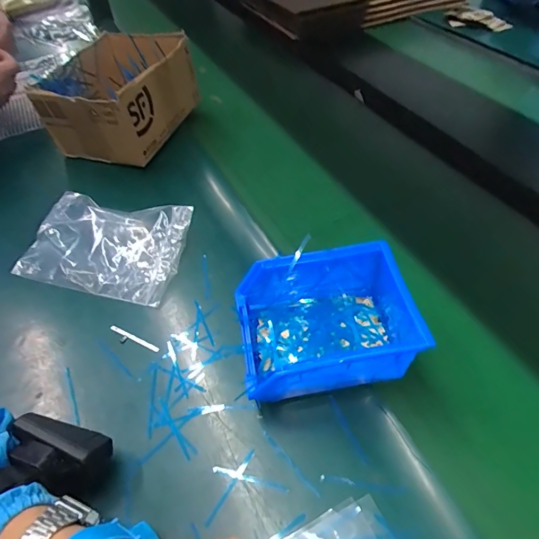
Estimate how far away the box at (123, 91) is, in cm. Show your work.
Endpoints: (26, 94), (199, 96)
Actual size ≈ 26.9 cm
Size in pixels = √((199 - 26)² + (96 - 94)²) = 173 px
Focal length ≈ 390 px
Depth = focal length × actual size / size in pixels = 390 × 26.9 / 173 = 60.6 cm
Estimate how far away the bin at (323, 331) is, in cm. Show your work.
Endpoints: (246, 378), (435, 342)
Actual size ≈ 16.6 cm
Size in pixels = √((435 - 246)² + (378 - 342)²) = 192 px
Depth = focal length × actual size / size in pixels = 390 × 16.6 / 192 = 33.7 cm
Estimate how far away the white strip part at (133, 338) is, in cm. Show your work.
Endpoints: (110, 328), (158, 352)
Actual size ≈ 5.2 cm
Size in pixels = √((158 - 110)² + (352 - 328)²) = 54 px
Depth = focal length × actual size / size in pixels = 390 × 5.2 / 54 = 37.6 cm
